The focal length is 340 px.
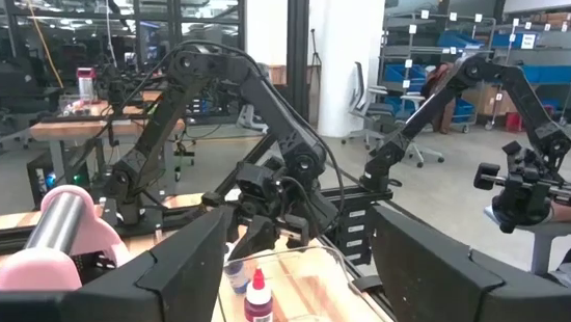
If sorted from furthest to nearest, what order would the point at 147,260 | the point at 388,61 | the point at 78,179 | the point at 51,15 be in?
the point at 388,61
the point at 51,15
the point at 78,179
the point at 147,260

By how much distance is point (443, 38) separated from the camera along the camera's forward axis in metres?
4.780

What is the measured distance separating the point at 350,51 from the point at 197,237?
4.488 meters

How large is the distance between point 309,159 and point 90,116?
1761mm

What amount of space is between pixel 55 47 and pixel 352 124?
3702 mm

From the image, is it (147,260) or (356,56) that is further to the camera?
(356,56)

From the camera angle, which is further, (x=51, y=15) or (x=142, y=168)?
(x=51, y=15)

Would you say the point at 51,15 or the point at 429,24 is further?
the point at 429,24

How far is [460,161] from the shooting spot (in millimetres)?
3796

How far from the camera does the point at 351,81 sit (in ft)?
14.341

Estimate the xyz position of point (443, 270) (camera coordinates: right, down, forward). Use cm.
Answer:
(3.2, 2.2, 6.9)

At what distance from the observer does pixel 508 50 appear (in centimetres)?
482.8

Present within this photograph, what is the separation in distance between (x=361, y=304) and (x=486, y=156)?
13.588 ft

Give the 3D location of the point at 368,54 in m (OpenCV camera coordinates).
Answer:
(1.046, -1.357, 4.323)

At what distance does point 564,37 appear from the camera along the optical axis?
4547mm

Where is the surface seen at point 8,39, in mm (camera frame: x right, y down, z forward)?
(-3064, -1340, 3543)

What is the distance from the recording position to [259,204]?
0.525 meters

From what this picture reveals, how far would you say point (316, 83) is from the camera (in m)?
4.628

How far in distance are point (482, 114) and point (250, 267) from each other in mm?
5593

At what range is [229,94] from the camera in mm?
1991

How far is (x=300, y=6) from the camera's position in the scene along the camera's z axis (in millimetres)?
672

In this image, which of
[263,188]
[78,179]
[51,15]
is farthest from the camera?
[51,15]

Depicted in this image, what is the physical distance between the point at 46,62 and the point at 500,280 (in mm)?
4709
